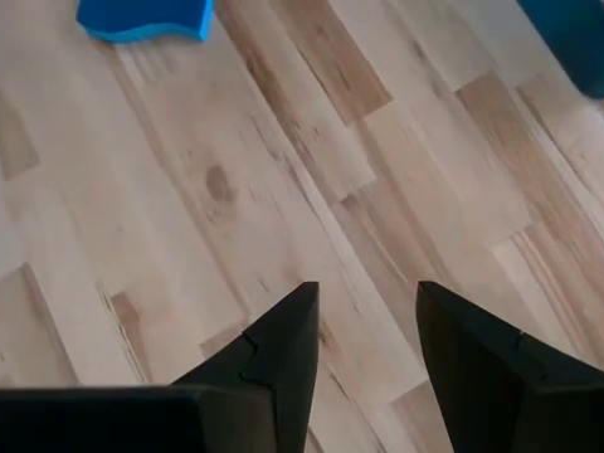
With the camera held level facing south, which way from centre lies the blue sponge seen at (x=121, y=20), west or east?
east
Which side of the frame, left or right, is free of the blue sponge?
right
